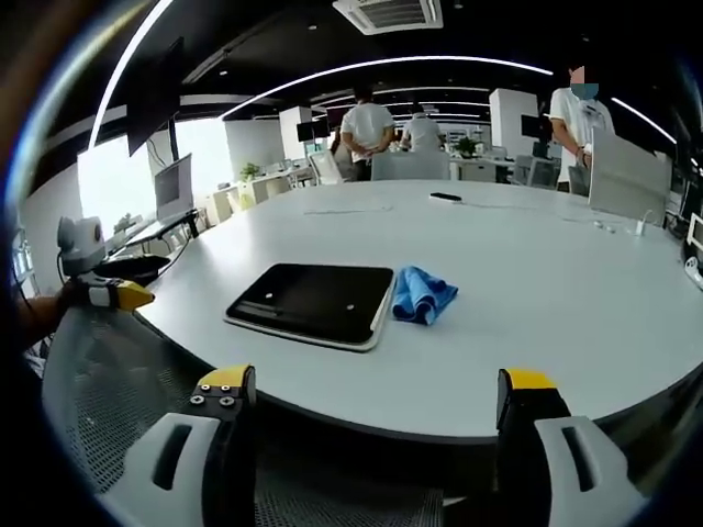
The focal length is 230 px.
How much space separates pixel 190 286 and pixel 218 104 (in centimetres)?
572.9

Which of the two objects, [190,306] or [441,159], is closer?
[190,306]

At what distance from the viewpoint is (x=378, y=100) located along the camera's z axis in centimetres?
522.7

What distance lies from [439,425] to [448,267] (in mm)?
254

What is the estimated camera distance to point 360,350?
230 mm

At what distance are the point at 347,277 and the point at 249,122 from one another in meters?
6.562

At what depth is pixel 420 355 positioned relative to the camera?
215 millimetres

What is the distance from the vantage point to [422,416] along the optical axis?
0.510 ft

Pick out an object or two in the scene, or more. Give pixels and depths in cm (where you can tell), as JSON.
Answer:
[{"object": "dark mirror", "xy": [315, 304]}, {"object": "blue cloth", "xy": [424, 294], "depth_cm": 24.0}, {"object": "white worktop", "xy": [550, 296], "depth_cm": 24.8}]

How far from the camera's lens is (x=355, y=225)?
0.578m

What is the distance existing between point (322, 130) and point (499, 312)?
4319mm

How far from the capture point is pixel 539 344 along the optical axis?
18.9 cm

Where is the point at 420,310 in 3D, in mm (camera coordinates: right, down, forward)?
(64, 50, 252)

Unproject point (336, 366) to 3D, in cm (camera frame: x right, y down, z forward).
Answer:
(-2.6, 10.0, 21.5)

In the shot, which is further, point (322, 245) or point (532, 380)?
point (322, 245)

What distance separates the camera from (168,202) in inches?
30.63

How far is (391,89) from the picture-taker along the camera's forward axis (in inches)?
177.03

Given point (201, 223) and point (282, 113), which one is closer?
point (201, 223)
